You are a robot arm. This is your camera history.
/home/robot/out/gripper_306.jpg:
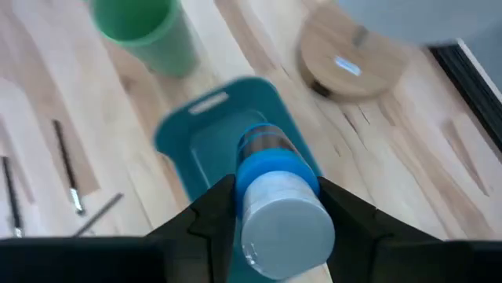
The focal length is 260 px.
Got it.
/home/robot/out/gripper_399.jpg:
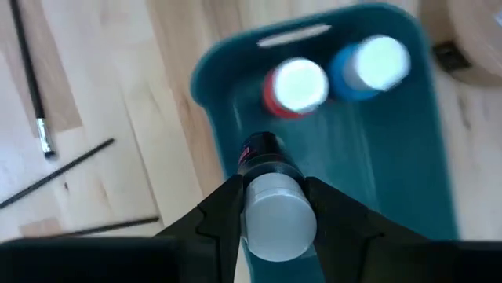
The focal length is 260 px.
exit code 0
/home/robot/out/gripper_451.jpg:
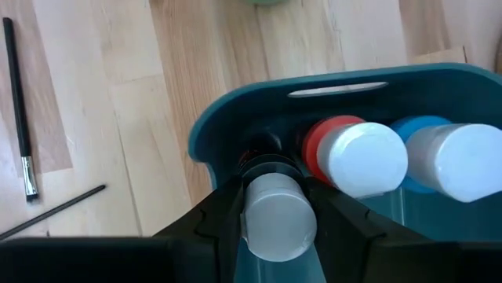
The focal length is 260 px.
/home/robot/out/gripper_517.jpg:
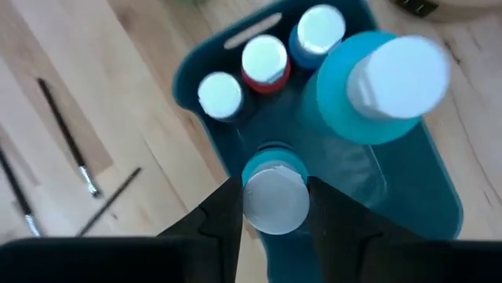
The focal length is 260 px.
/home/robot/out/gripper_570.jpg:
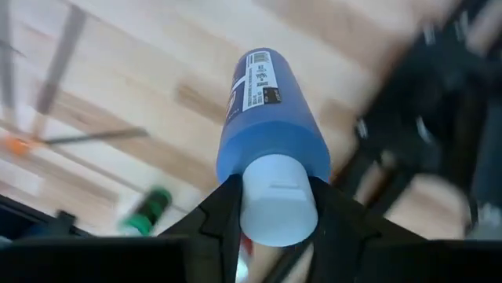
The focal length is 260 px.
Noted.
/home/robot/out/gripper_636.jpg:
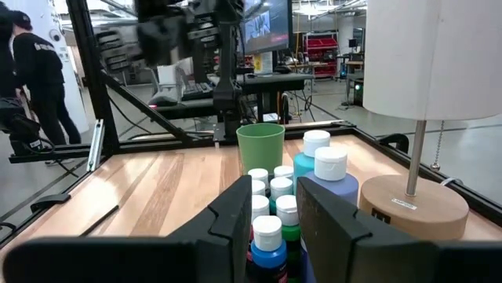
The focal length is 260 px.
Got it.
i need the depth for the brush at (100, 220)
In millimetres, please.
425 mm
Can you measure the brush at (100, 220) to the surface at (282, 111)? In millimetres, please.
1476 mm
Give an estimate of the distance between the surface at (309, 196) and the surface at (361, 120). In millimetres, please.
3621 mm
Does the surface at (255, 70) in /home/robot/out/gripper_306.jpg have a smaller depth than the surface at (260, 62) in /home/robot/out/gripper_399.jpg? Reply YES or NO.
NO
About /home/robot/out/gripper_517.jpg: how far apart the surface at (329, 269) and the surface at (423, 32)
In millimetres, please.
247 mm
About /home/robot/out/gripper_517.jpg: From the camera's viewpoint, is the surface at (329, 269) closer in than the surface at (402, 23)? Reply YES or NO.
YES
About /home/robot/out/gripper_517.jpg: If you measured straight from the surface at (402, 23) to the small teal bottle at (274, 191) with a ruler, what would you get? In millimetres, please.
227 mm
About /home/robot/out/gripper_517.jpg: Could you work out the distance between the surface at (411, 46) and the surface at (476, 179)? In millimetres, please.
236 mm
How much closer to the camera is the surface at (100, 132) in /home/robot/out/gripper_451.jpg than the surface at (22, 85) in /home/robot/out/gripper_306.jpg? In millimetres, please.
178 mm
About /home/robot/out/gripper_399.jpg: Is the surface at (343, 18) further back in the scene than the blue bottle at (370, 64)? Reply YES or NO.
YES
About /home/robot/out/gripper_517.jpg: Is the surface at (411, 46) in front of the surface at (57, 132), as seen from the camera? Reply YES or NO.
YES
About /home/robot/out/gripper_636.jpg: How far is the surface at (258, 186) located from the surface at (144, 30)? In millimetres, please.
267 mm
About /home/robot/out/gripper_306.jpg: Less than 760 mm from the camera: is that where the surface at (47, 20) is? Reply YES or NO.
YES
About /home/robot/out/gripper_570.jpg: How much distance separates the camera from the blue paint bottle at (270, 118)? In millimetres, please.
100 mm
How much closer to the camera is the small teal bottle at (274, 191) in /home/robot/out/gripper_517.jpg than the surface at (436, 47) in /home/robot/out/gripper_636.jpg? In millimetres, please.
167 mm
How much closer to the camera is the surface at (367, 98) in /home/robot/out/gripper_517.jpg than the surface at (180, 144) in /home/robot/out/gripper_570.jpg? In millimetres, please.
219 mm
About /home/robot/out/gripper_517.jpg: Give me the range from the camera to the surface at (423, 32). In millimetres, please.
232 mm
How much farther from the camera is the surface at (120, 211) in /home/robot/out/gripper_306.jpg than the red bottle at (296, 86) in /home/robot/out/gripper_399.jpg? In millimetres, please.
215 mm
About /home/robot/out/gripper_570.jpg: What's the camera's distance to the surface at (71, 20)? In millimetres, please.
271 mm
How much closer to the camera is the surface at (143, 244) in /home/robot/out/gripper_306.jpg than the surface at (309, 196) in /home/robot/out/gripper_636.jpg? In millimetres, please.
52 mm
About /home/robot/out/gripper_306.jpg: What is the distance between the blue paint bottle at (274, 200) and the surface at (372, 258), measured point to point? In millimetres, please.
28 mm
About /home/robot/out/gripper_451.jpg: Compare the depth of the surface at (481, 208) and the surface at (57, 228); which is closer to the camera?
The surface at (481, 208)
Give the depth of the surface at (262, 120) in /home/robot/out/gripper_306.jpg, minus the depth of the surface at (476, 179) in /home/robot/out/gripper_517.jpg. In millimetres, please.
103 mm
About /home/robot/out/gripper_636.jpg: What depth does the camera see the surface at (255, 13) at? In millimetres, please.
1229 mm
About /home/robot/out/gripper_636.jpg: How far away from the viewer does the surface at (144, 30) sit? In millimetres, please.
354 mm
